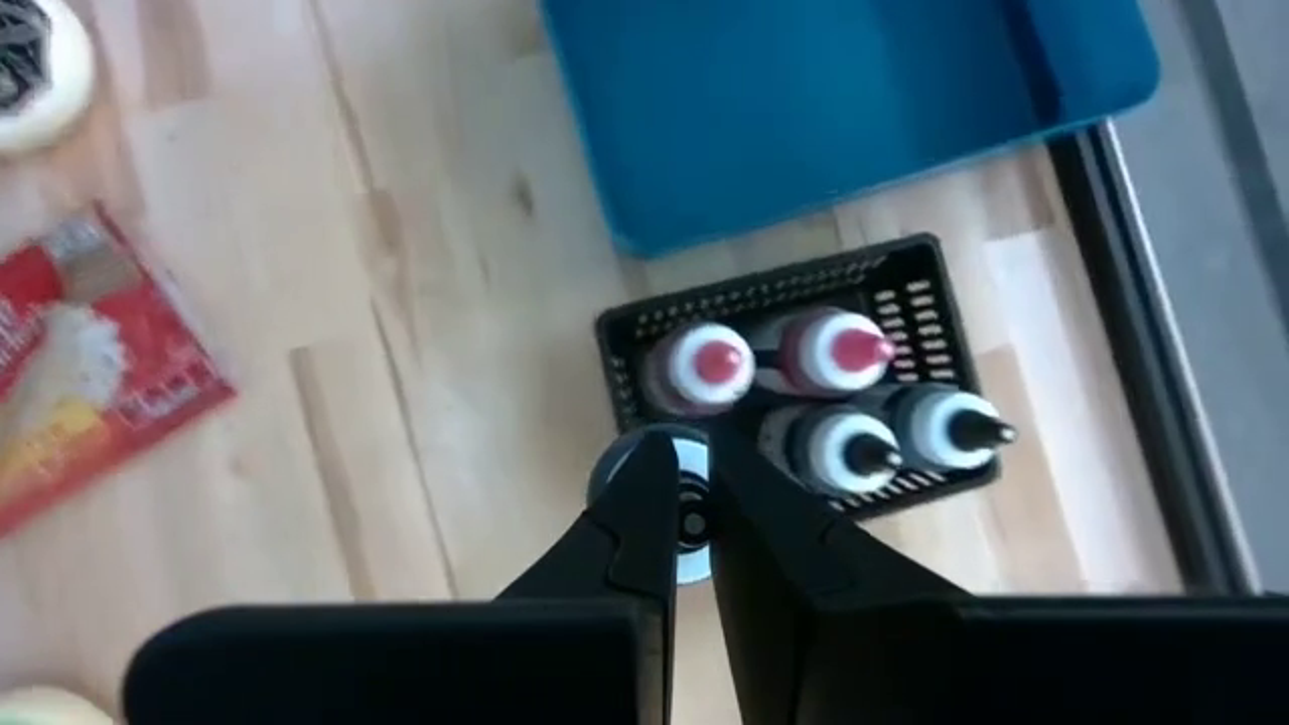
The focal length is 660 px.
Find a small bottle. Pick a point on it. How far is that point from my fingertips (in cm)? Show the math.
Where the fingertips would meet: pixel (705, 469), depth ≈ 10.9 cm
Small bottle: pixel (699, 369), depth ≈ 22.4 cm
Forward = object depth − fingertip depth = 22.4 − 10.9 = 11.5 cm
Right of the fingertips ≈ 0.9 cm
Down from the fingertips ≈ -1.5 cm
Straight-line distance = √(forward² + right² + down²) = √(11.5² + 0.9² + (-1.5)²) = 11.6 cm
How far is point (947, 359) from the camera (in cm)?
29.1
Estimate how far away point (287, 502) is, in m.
0.303
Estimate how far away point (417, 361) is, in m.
0.313
